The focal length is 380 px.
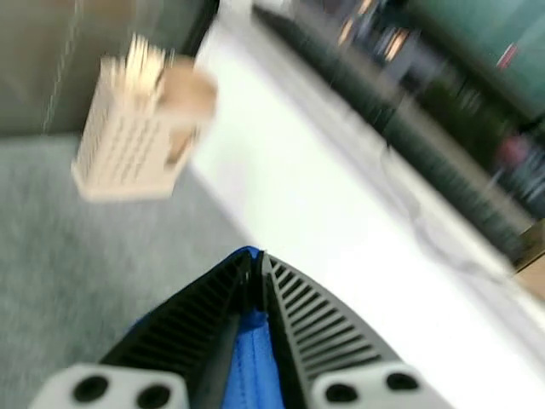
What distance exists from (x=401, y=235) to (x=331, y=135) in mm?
164

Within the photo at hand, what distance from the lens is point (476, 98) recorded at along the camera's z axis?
1.54m

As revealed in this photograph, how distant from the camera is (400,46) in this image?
1632 millimetres

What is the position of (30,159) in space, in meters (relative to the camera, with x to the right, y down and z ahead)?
(-0.314, -0.059, 0.502)

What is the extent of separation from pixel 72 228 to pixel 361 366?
47.0 cm

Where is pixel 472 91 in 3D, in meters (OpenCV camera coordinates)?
(0.798, -0.454, 1.541)

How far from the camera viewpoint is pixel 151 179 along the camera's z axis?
1.832ft

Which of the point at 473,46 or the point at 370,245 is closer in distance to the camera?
the point at 370,245

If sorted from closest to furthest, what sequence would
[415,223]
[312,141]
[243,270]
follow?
[243,270]
[415,223]
[312,141]

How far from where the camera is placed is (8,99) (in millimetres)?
481

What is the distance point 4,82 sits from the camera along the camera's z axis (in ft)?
1.52

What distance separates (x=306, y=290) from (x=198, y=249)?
470 millimetres

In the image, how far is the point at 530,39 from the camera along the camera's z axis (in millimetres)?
1569

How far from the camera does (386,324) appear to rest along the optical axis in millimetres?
540

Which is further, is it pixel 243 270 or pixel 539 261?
pixel 539 261

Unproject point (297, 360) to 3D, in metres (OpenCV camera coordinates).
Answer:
(0.005, 0.033, 0.082)

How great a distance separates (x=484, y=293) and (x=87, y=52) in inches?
22.98

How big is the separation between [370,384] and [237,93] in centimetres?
56.9

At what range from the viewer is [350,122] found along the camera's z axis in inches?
20.55

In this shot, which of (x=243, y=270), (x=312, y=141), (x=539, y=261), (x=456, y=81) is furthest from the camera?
(x=456, y=81)

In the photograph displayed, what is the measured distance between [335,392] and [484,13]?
198.4 cm

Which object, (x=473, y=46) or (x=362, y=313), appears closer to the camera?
(x=362, y=313)

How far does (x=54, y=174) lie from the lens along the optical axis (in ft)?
1.67
